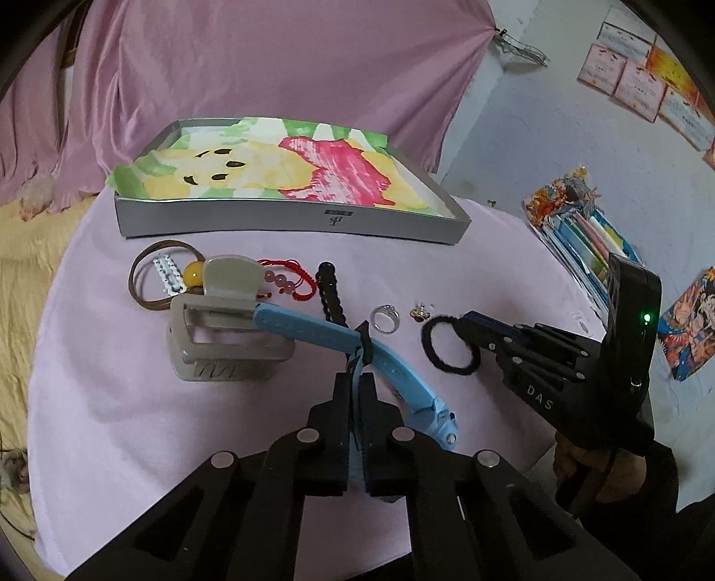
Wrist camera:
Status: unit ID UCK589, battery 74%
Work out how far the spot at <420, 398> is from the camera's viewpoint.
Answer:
12.8 cm
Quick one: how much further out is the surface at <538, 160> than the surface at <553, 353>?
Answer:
69.9 cm
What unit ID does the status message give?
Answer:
The unit ID is UCK589.
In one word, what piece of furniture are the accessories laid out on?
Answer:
Table
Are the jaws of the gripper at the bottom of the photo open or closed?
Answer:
Closed or nearly closed
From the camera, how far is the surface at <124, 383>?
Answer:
10.4 cm
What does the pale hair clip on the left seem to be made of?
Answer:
It seems to be made of plastic.
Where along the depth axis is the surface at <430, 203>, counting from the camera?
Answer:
33.7 cm
